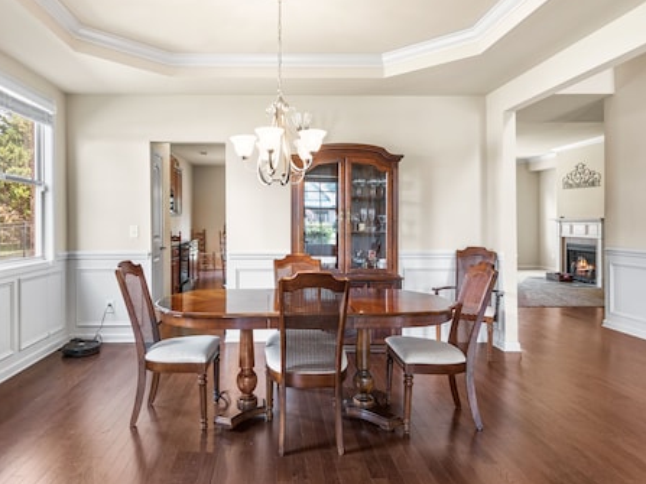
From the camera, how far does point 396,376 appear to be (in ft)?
12.9

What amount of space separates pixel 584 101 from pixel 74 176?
19.5 ft

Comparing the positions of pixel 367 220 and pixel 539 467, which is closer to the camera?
pixel 539 467

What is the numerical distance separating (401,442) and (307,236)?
231 cm

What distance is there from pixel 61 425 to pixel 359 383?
1.84 m

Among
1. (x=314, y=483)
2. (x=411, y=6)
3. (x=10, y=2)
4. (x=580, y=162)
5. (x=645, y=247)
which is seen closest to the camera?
(x=314, y=483)

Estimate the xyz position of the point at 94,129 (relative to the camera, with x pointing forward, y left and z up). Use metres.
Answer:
(4.67, 2.31, 1.14)

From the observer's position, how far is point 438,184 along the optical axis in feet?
16.6

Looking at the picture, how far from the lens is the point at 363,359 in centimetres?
310

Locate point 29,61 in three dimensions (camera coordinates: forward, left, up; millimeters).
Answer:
(3677, 2370, 1459)

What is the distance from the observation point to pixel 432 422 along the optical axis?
3.00 m

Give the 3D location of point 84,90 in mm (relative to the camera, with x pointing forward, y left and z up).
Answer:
(4486, 2326, 1478)

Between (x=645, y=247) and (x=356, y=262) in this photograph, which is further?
(x=645, y=247)

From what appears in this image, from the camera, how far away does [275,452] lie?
2517mm

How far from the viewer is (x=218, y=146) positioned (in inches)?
331

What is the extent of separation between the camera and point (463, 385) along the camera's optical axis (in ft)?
12.2

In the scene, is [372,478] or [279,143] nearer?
[372,478]

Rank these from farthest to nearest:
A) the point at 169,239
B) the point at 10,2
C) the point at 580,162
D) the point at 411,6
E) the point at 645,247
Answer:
the point at 580,162, the point at 169,239, the point at 645,247, the point at 411,6, the point at 10,2

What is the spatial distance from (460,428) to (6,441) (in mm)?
2601

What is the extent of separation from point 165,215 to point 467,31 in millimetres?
4054

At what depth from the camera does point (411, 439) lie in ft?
9.00

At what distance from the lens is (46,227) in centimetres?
430

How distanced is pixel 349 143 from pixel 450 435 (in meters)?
2.80
